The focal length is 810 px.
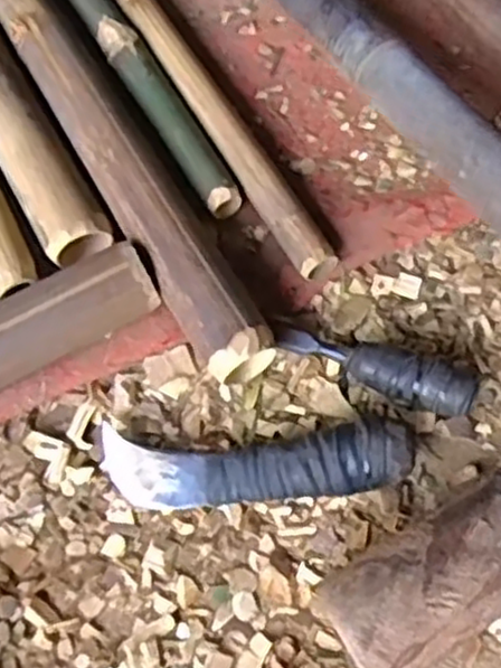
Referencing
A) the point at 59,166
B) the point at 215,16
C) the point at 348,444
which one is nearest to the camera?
the point at 348,444

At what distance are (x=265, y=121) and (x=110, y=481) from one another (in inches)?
12.40

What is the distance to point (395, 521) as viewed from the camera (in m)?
0.556

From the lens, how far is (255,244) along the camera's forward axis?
0.628 metres

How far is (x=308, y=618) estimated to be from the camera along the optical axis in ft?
1.773

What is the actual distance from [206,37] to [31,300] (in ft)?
1.000

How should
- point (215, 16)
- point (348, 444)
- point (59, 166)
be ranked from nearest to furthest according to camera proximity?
point (348, 444) < point (59, 166) < point (215, 16)

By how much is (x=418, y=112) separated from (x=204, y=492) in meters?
0.304

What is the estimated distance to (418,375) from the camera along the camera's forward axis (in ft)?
1.825

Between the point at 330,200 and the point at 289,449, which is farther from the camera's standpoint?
the point at 330,200

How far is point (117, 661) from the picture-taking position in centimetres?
53.6

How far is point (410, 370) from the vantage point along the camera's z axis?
0.558m

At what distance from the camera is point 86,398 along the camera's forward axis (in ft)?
1.941

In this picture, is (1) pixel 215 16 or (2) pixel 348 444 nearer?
(2) pixel 348 444

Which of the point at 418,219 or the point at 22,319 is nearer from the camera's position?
the point at 22,319

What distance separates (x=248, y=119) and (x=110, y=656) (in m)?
0.413

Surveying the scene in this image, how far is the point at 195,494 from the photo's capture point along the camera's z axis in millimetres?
560

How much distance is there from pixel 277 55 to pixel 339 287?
0.739 feet

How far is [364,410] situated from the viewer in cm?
58.4

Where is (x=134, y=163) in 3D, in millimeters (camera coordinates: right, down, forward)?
(-87, -127, 601)

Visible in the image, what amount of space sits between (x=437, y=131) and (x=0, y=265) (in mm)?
327

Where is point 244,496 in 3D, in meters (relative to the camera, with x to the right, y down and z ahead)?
(-0.004, 0.108, 0.553)

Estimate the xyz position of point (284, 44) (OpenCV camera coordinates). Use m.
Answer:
(0.030, -0.254, 0.695)
